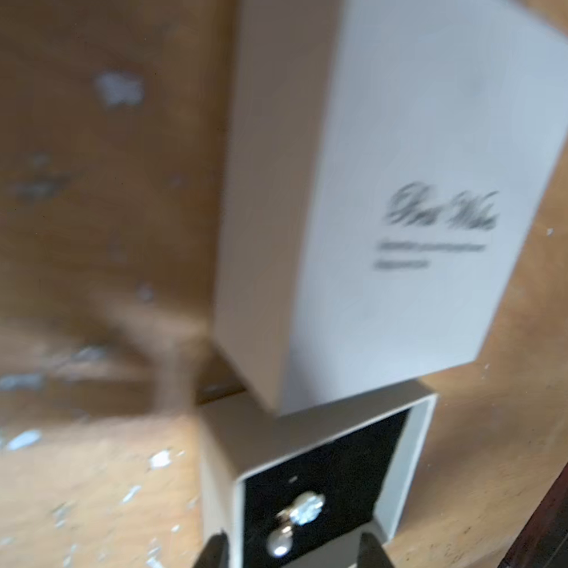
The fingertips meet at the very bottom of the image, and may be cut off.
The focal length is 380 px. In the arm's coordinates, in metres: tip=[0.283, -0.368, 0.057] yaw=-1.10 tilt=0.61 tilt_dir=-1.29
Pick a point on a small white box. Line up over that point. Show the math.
Small white box: pixel (406, 98)
Where the gripper would land: (240, 490)
Gap right in the image ≈ 0.032 m
Gap up in the image ≈ 0.090 m
Image right, in the arm's axes = (cos(yaw), sin(yaw)) = (cos(-1.10), sin(-1.10)) = (0.454, -0.891)
Image up, in the arm's axes = (-sin(yaw), cos(yaw)) = (0.891, 0.454)
Move = gap right · image right + gap up · image up = 0.032 · (0.454, -0.891) + 0.090 · (0.891, 0.454) = (0.095, 0.012) m
New position = tip + move = (0.283, -0.368) + (0.095, 0.012) = (0.378, -0.356) m
Length of the move = √(0.095² + 0.012²) = 0.096 m
Lined up before moving (within 0.02 m)? 0.096 ≥ 0.02, so no
